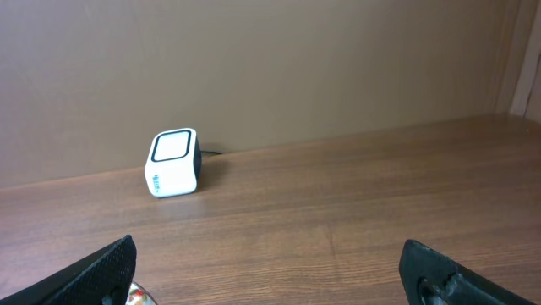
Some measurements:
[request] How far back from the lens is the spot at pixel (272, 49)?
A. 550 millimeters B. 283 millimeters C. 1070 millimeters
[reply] A
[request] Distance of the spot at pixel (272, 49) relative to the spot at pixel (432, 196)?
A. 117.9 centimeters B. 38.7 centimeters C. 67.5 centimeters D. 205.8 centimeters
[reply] B
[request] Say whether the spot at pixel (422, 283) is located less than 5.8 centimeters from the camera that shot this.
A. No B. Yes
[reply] A
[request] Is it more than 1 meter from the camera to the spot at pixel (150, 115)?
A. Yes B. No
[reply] B
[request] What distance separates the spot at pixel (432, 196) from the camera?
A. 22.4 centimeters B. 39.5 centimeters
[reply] B
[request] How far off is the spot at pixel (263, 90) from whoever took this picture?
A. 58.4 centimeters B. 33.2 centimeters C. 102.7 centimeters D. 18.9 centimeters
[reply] A
